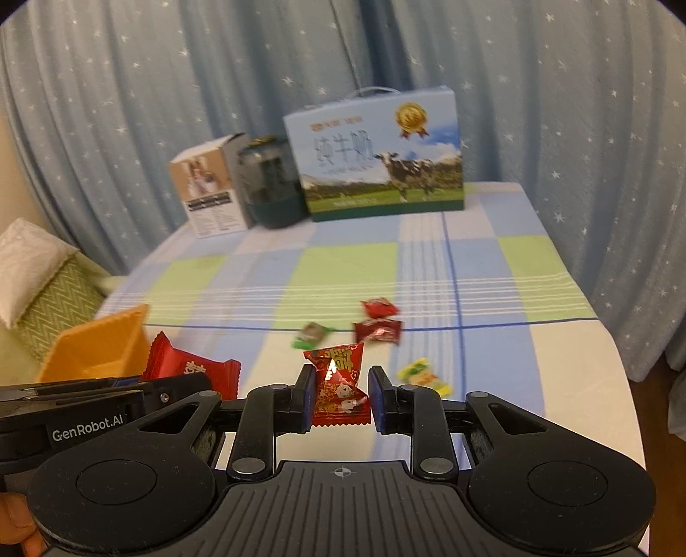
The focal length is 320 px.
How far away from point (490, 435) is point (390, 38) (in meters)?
0.743

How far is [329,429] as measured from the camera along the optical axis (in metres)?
0.267

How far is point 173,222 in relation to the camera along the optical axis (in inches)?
37.23

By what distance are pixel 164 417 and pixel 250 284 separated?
40.8 cm

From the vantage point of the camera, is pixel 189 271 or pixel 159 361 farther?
pixel 189 271

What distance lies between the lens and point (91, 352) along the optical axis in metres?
0.378

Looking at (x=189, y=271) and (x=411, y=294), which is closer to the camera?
(x=411, y=294)

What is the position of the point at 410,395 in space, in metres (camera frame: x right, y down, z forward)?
(0.021, 0.031, 0.096)

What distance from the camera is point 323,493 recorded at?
5.0 centimetres

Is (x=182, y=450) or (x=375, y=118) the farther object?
(x=375, y=118)

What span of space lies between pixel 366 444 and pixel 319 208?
42.2 cm

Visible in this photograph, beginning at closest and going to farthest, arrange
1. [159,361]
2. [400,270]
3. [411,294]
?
[159,361]
[411,294]
[400,270]

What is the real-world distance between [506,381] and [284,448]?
20.9 cm

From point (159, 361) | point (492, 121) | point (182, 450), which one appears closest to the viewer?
point (182, 450)

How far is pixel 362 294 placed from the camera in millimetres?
395

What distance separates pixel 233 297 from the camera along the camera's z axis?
45.1 centimetres

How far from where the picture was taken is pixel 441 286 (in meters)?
0.374

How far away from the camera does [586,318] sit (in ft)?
0.920

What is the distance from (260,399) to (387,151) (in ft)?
1.552

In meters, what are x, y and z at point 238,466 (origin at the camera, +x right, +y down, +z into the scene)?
(-0.021, 0.034, 0.056)

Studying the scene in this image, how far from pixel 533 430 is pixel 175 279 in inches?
23.30

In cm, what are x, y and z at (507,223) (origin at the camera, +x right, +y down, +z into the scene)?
(26.0, -11.6, 45.2)

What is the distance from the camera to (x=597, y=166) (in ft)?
1.701
